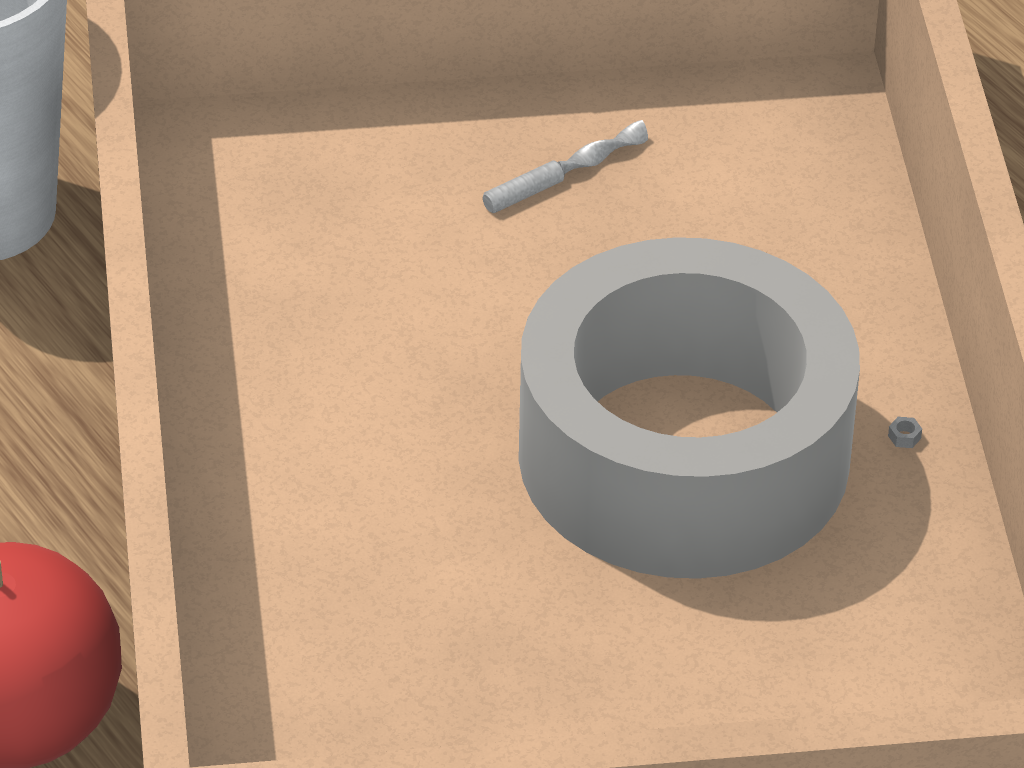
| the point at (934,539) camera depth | 5 ft. |
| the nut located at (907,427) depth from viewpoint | 5 ft. |
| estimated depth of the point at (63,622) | 4 ft. |
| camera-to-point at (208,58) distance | 5 ft. |
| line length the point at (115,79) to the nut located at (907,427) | 1 ft. |
